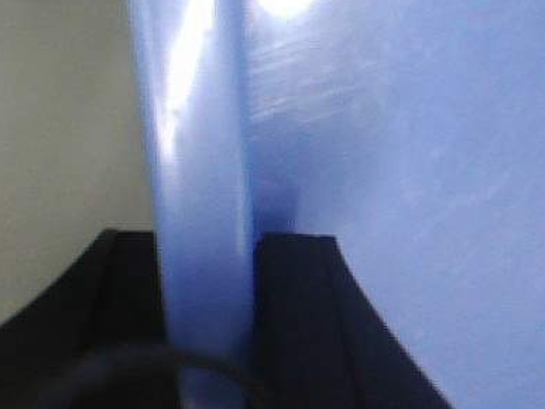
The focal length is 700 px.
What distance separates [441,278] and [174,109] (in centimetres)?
9.4

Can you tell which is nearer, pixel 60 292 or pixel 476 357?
pixel 60 292

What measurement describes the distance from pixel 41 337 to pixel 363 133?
83 mm

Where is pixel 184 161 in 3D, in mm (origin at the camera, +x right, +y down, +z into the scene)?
(-11, -5, 89)

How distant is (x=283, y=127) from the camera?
140mm

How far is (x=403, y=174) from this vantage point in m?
0.148

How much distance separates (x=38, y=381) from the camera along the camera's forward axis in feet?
0.225

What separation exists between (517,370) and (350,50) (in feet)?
0.297

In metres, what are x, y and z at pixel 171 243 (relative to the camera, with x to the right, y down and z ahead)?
(-0.013, 0.005, 0.090)

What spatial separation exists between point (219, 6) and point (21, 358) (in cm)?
4.6

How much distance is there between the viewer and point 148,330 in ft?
0.280

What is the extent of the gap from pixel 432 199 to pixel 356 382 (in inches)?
3.19

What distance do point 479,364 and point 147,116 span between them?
117mm

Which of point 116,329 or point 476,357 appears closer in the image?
point 116,329

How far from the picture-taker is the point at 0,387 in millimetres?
67

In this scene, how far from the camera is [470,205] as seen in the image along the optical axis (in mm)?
154

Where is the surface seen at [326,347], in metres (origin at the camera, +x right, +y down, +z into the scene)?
(0.006, 0.016, 0.083)

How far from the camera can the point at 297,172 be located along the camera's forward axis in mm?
146

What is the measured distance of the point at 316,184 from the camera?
147 millimetres

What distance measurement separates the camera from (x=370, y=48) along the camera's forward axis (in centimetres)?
13.5

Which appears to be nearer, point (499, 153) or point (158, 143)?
point (158, 143)
